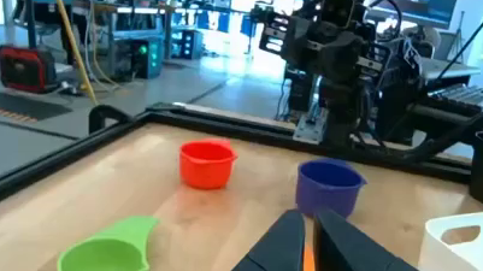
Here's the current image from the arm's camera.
> If the image is given a quarter turn counterclockwise, would the red cup located at [200, 164] end up below or above the green plastic measuring cup located at [104, 267]?
(A) above
(B) below
A
> Would it be wrong to deny that the green plastic measuring cup located at [104, 267] is to the left of the red cup located at [200, 164], from the camera's perspective?
(A) no
(B) yes
B
